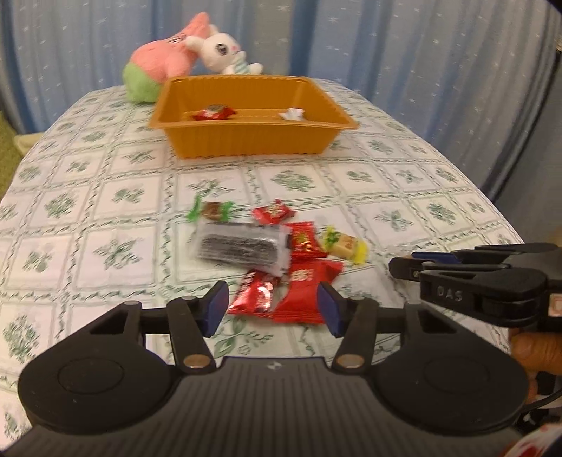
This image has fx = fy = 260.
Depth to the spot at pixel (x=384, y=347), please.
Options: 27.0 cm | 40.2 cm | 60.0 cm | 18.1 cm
18.1 cm
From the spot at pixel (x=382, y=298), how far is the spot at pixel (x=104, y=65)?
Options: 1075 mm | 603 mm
1075 mm
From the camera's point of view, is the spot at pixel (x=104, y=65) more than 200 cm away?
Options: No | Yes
No
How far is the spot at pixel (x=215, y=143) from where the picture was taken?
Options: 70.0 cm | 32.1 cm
32.1 cm
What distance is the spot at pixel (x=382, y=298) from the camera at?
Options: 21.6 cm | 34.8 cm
21.6 cm
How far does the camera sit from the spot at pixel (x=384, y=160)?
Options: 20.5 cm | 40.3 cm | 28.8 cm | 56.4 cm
40.3 cm
